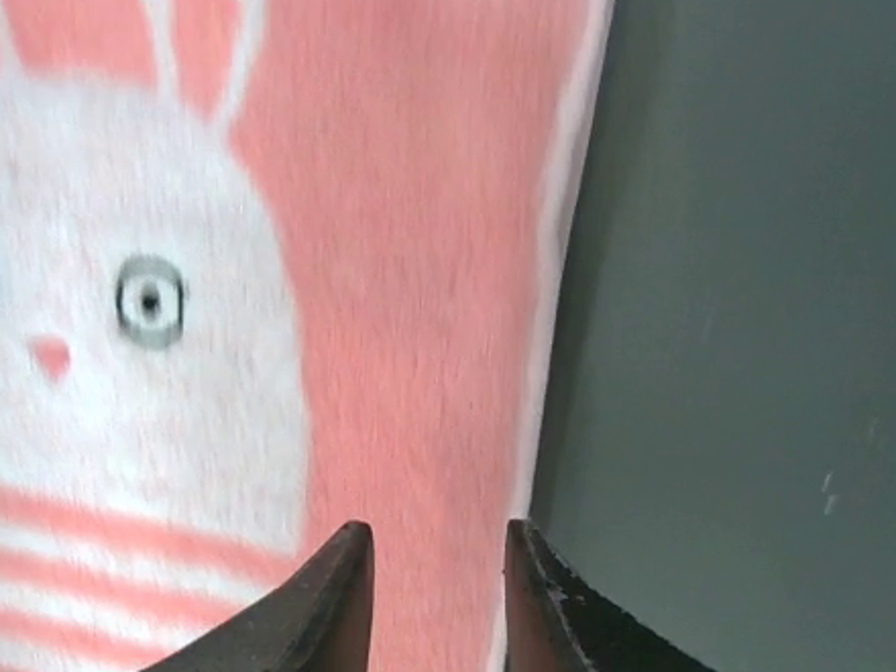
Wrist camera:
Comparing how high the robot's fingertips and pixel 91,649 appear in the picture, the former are higher.
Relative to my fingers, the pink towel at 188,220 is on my left.
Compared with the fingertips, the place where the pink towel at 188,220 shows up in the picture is higher.
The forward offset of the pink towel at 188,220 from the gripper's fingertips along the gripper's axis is 84 mm.
